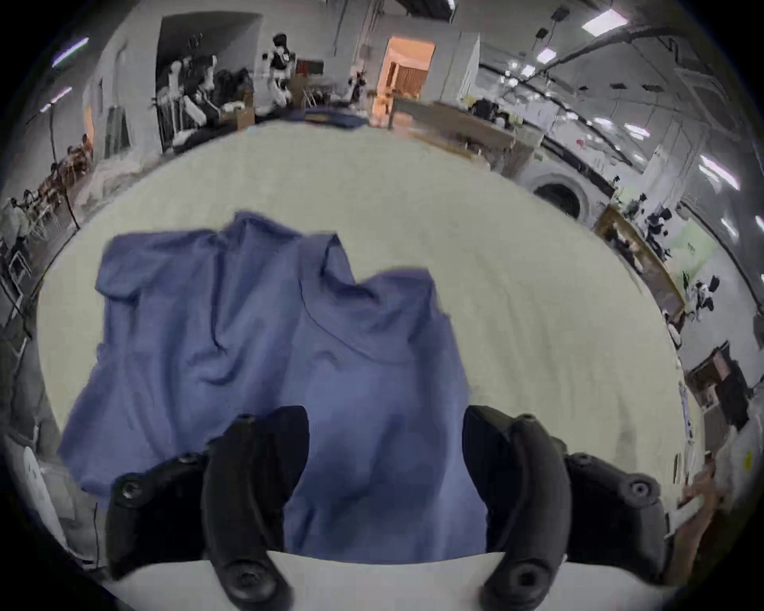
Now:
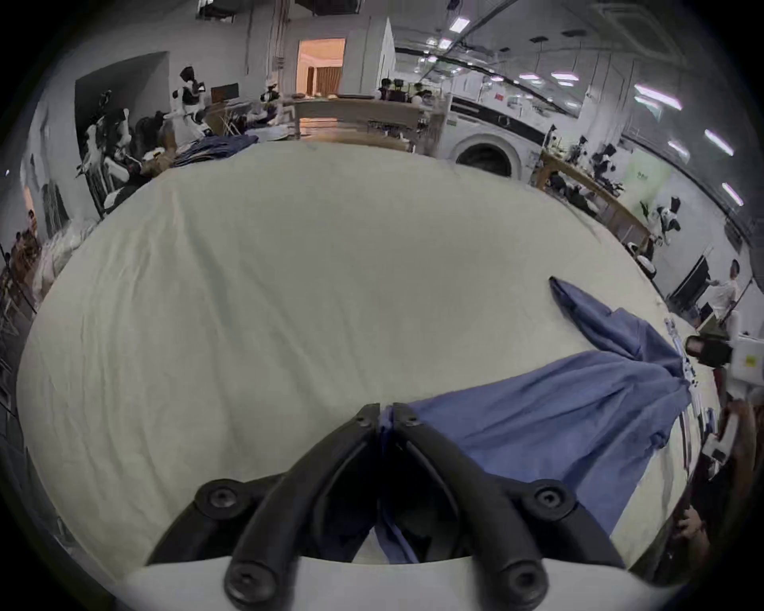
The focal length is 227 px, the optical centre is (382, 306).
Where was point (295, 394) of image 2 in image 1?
[495, 350]
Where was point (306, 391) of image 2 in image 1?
[502, 350]
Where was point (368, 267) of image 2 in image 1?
[517, 272]
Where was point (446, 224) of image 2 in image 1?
[551, 254]
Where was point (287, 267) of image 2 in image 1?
[464, 252]
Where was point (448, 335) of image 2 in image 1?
[566, 335]
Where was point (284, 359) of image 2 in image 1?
[484, 323]
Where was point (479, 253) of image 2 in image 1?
[574, 285]
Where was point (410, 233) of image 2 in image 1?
[533, 254]
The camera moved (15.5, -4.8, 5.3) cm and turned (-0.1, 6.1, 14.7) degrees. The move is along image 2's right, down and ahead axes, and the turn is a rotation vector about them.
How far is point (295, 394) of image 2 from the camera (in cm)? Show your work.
Match in image 1: (495, 350)
Lens distortion: too large to triangulate
Depth by eye ≈ 14.9 cm
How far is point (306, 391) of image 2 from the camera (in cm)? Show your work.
Match in image 1: (502, 350)
Lens distortion: too large to triangulate
Depth by eye ≈ 15.2 cm
